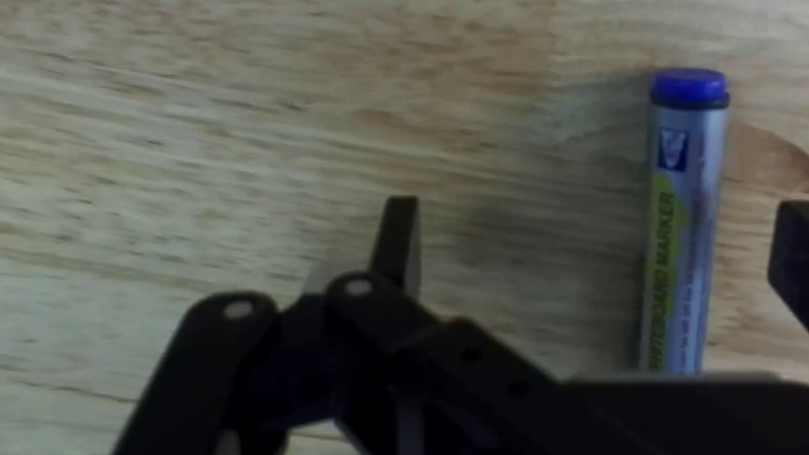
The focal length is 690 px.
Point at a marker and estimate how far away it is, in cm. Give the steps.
Pixel: (683, 227)
Edge pixels: (648, 219), (716, 223)
Apparent span = sqrt((716 - 648)**2 + (223 - 219)**2) = 68 px
True span ~ 1.6 cm
Distance from the camera = focal length * true span / apparent span = 690 * 1.6 / 68 = 16.2 cm
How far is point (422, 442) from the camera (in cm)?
10.0
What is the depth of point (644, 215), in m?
0.187
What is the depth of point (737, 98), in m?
0.178
